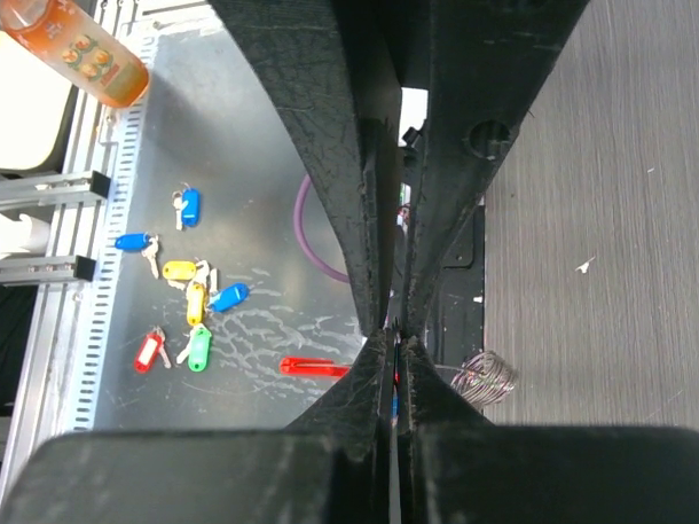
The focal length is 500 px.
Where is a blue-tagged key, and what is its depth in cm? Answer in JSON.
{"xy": [233, 295], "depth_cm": 57.6}
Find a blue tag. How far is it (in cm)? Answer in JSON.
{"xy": [193, 197], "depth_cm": 62.4}
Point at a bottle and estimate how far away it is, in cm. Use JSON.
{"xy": [54, 29], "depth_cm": 55.5}
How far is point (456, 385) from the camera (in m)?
0.50
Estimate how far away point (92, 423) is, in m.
0.59
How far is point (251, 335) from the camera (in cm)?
56.6
